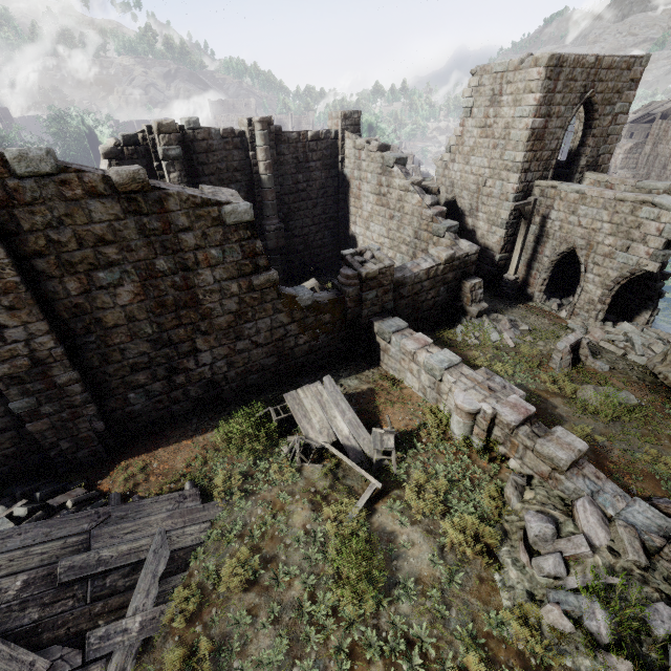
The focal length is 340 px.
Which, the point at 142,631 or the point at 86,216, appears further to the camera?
the point at 86,216

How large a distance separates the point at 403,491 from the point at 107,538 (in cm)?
601

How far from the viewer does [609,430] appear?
895 cm

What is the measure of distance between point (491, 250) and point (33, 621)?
19.9 m

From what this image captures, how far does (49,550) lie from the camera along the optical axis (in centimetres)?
591

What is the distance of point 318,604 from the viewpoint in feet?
19.2

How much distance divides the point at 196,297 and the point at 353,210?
12.9 m

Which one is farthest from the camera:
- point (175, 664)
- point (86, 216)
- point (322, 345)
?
point (322, 345)

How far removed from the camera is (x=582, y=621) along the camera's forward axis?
203 inches

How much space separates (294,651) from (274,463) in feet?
12.4

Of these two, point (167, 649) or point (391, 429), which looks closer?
point (167, 649)

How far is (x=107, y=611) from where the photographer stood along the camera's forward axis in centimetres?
564

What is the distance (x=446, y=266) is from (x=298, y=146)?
10.3 meters

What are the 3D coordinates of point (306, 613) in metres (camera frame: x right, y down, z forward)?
(-0.49, 4.75, 5.72)

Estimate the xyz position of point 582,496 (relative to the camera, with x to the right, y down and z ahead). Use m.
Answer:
(4.96, 3.23, 6.74)

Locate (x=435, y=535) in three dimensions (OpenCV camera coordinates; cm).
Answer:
(203, 405, 681)

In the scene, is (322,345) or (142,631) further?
(322,345)

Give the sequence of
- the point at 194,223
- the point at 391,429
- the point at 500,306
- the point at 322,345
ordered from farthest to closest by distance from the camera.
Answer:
the point at 500,306 → the point at 322,345 → the point at 391,429 → the point at 194,223

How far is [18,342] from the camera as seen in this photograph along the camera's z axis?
6.86m

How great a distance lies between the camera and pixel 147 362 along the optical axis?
8.84 metres

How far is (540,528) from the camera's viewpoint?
6.23 m

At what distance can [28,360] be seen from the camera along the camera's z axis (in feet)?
23.2

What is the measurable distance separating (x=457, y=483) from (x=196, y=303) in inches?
307
